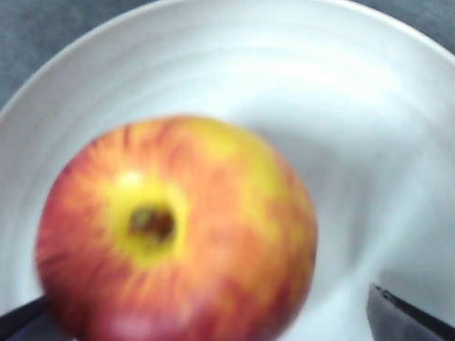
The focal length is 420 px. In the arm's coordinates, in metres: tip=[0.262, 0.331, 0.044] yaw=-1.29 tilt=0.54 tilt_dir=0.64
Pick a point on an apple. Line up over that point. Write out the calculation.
Apple: pixel (175, 252)
Going straight down, the gripper lands at: (236, 314)
Error right in the image ≈ -0.007 m
Error up in the image ≈ 0.017 m
Image right, in the arm's axes = (cos(yaw), sin(yaw)) = (cos(-1.29), sin(-1.29)) = (0.277, -0.961)
Image up, in the arm's axes = (-sin(yaw), cos(yaw)) = (0.961, 0.277)
Move = error right × image right + error up × image up = -0.007 × (0.277, -0.961) + 0.017 × (0.961, 0.277) = (0.014, 0.011) m
Target = tip + move = (0.262, 0.331) + (0.014, 0.011) = (0.276, 0.342) m
Length of the move = √(0.014² + 0.011²) = 0.018 m
Already lined up (within 0.02 m)? 0.018 < 0.02, so yes
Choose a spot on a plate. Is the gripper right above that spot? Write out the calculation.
Plate: pixel (403, 146)
Going straight down, the gripper lands at: (236, 314)
Error right in the image ≈ 0.052 m
Error up in the image ≈ 0.054 m
Image right, in the arm's axes = (cos(yaw), sin(yaw)) = (cos(-1.29), sin(-1.29)) = (0.277, -0.961)
Image up, in the arm's axes = (-sin(yaw), cos(yaw)) = (0.961, 0.277)
Move = error right × image right + error up × image up = 0.052 × (0.277, -0.961) + 0.054 × (0.961, 0.277) = (0.066, -0.035) m
Target = tip + move = (0.262, 0.331) + (0.066, -0.035) = (0.328, 0.296) m
Length of the move = √(0.066² + (-0.035)²) = 0.075 m
Lined up (within 0.02 m)? 0.075 ≥ 0.02, so no
